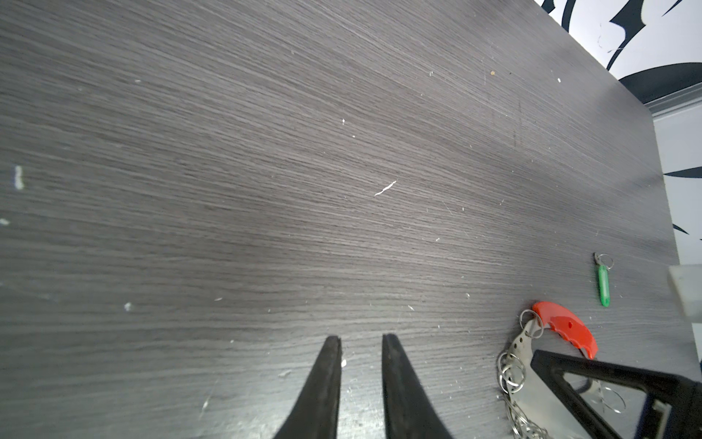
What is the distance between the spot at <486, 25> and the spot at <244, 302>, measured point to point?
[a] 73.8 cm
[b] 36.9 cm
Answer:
[b]
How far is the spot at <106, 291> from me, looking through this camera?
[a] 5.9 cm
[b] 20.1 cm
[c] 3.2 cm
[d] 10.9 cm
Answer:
[d]
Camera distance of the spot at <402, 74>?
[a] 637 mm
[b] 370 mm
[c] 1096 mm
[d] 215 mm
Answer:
[d]
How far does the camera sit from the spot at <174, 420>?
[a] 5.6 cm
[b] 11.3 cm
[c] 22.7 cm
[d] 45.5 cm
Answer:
[b]
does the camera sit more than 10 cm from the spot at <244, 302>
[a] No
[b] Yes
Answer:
[b]
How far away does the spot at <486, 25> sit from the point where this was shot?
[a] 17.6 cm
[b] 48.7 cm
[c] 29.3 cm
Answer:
[c]
